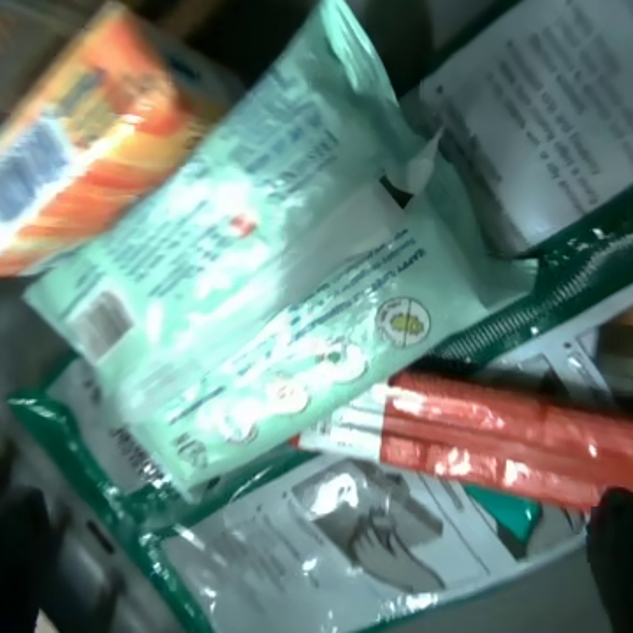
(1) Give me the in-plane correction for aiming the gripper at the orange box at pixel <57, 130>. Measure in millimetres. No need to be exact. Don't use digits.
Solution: Fifty-five millimetres left, fifty-four millimetres up
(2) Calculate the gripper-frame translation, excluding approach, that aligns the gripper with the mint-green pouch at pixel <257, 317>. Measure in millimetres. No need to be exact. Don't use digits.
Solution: Thirteen millimetres left, nine millimetres up
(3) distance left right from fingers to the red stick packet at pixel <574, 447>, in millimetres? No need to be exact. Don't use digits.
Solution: Sixty-six millimetres right
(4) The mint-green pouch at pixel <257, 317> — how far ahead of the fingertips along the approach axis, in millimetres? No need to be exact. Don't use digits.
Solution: Fifty-nine millimetres
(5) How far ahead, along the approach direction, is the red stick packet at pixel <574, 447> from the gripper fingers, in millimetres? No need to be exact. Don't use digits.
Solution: Forty-three millimetres
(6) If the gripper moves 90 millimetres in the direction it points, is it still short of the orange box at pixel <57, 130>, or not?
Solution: No
